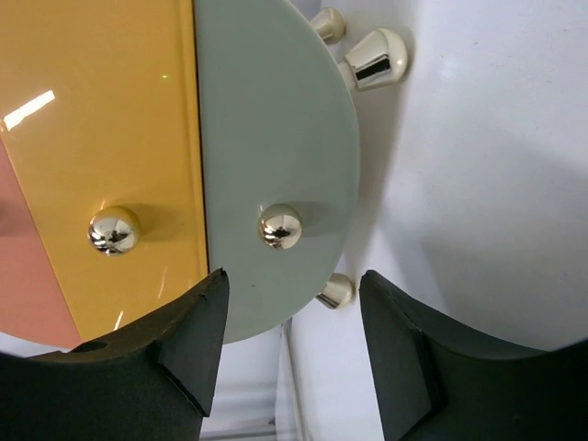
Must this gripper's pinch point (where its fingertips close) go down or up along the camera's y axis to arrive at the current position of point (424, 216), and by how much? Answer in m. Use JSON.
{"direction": "up", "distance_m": 0.025}

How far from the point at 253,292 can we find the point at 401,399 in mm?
130

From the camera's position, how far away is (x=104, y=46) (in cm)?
13.3

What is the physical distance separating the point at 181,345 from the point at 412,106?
5.68 inches

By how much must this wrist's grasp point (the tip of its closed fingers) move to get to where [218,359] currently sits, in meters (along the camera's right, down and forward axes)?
(-0.026, 0.026, -0.022)

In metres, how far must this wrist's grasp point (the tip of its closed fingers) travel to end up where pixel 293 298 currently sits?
0.073

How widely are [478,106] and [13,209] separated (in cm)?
19.5

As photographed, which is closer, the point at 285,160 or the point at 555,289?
the point at 555,289

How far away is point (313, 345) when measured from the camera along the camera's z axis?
40.5 centimetres

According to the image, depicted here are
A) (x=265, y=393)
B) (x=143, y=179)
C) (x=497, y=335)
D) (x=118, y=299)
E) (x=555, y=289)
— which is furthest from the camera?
(x=265, y=393)

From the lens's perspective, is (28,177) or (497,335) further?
(28,177)

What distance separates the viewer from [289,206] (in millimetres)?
182

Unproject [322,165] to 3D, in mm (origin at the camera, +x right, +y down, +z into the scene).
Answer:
(11, -28, 174)

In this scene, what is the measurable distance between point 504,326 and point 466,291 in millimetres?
21

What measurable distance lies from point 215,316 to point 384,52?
0.137 metres

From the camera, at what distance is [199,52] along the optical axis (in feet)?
0.459

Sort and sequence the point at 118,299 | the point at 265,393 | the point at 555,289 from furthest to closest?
the point at 265,393 > the point at 118,299 > the point at 555,289

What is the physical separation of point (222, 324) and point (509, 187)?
0.108 m

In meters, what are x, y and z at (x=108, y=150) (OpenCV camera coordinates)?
(-0.082, -0.032, 0.153)

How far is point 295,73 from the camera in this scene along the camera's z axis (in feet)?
0.490

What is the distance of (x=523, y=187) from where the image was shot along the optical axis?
0.336 feet

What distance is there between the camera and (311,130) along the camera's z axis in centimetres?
16.4

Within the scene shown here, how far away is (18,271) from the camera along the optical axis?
177 mm

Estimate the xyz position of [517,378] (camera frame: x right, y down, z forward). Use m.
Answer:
(0.029, 0.020, 0.047)

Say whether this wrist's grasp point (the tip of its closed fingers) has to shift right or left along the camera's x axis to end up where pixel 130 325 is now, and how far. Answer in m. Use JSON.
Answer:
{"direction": "left", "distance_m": 0.039}

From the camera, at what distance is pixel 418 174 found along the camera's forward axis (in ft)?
0.542

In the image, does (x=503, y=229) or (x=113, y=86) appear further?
(x=113, y=86)
